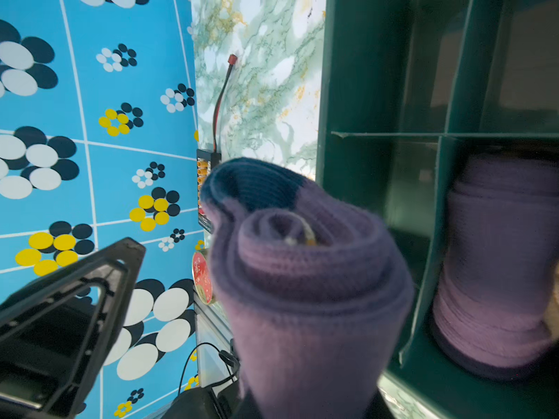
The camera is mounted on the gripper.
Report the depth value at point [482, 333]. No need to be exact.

102mm

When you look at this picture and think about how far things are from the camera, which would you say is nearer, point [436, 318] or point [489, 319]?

Point [489, 319]

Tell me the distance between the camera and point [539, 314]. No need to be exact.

89mm

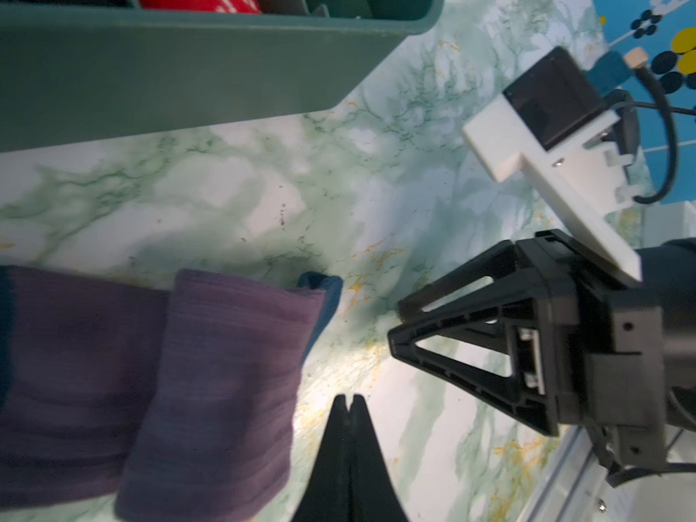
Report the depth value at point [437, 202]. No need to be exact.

228mm

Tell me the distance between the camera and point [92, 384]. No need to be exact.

123mm

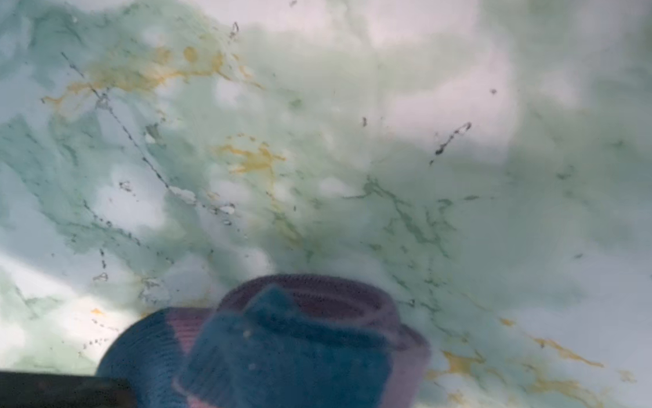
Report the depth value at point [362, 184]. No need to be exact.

120mm

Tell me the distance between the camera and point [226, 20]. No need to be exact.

129mm

